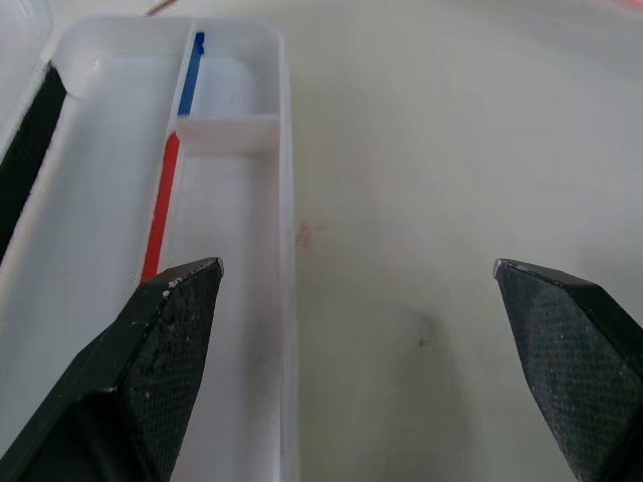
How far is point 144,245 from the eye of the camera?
11.5cm

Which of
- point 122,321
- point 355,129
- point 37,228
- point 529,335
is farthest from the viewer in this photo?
point 355,129

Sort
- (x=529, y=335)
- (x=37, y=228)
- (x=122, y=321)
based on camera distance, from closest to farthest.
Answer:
(x=122, y=321) → (x=529, y=335) → (x=37, y=228)

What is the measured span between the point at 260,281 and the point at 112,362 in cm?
5.6

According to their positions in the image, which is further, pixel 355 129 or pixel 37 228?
pixel 355 129

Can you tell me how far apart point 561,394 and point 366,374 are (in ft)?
0.142

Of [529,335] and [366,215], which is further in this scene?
[366,215]

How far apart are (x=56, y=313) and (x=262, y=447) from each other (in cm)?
6.4

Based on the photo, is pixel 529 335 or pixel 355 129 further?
pixel 355 129

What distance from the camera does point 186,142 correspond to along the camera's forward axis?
135mm

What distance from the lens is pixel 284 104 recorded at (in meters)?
0.133

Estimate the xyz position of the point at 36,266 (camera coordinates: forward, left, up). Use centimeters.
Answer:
(10.8, 7.9, -0.7)

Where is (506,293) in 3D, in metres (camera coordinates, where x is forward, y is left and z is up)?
(0.095, -0.045, -0.012)

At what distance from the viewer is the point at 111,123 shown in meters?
0.142

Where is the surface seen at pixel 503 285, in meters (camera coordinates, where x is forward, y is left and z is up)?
(0.096, -0.044, -0.011)

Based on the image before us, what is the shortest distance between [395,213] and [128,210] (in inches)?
3.33

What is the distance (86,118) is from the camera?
0.142 metres

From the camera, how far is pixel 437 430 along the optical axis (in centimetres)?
9.6

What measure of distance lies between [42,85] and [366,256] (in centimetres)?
13.2

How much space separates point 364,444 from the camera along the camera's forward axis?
9.1 centimetres

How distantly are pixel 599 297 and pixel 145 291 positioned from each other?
0.082 m

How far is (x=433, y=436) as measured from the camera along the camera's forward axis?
0.312 ft

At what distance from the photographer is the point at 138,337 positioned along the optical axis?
0.061m
